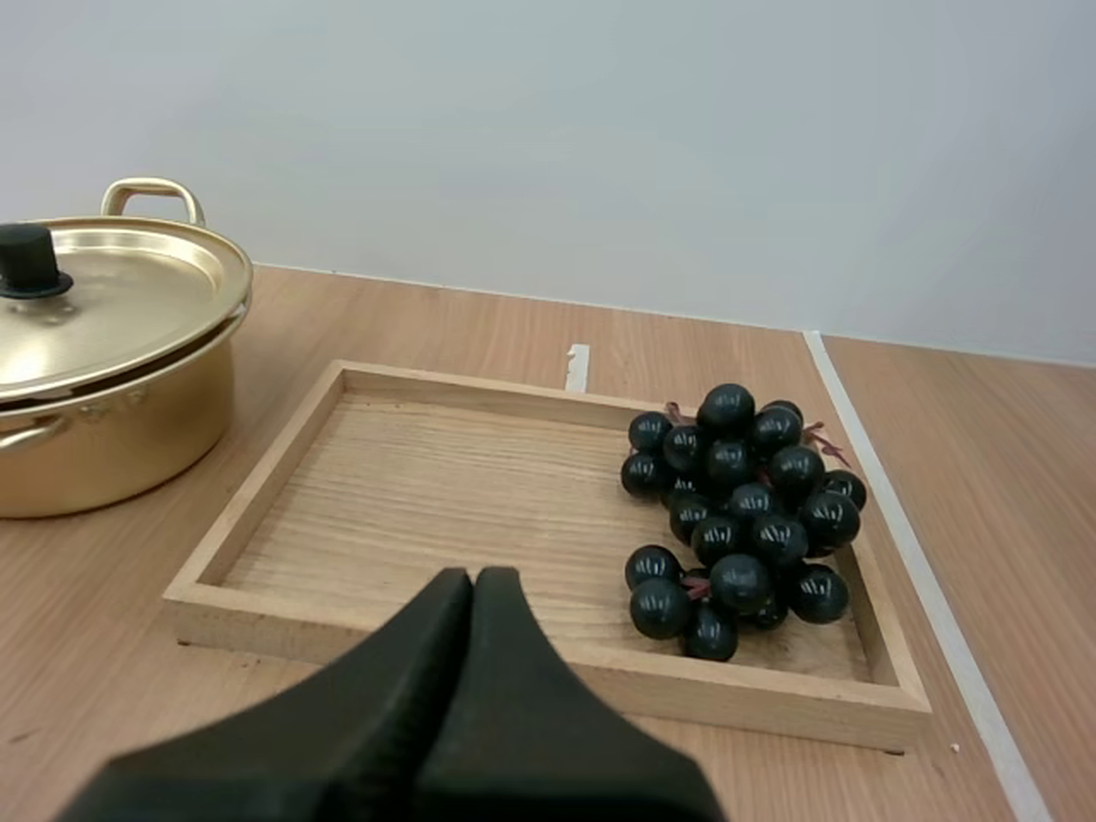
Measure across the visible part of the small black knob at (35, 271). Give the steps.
Real size ≈ 2.9 cm
Edge pixels: (35, 225), (35, 297)
Size in pixels = 297 - 225 = 72 px
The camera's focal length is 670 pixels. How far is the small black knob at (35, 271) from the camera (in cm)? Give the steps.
Distance from the camera = focal length * real size / size in pixels = 670 * 2.9 / 72 = 27.0 cm
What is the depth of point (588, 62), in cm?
39.1
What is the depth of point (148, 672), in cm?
22.8
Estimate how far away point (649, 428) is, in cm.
30.0
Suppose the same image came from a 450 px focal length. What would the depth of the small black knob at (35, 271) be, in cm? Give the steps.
Distance from the camera = focal length * real size / size in pixels = 450 * 2.9 / 72 = 18.1 cm
